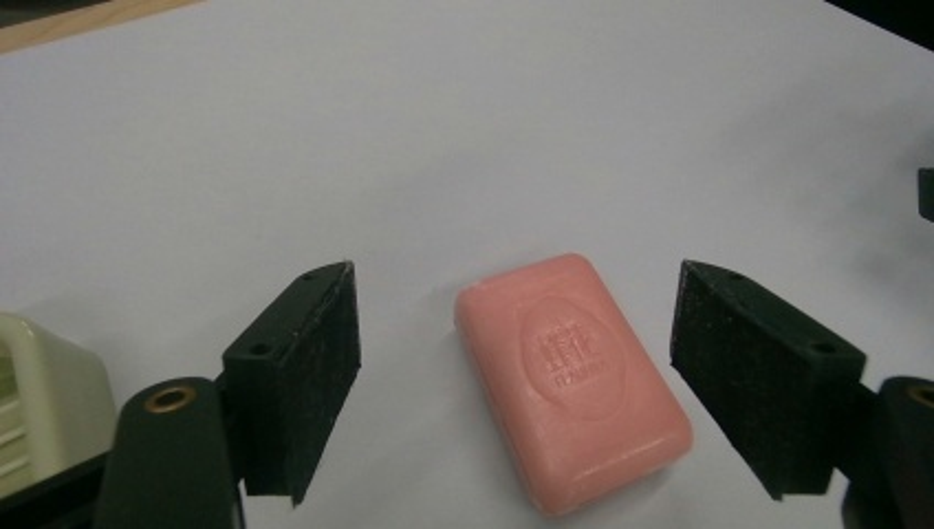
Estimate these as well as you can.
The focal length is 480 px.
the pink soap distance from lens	14.2 centimetres
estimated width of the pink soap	5.2 centimetres
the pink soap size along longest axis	7.5 centimetres
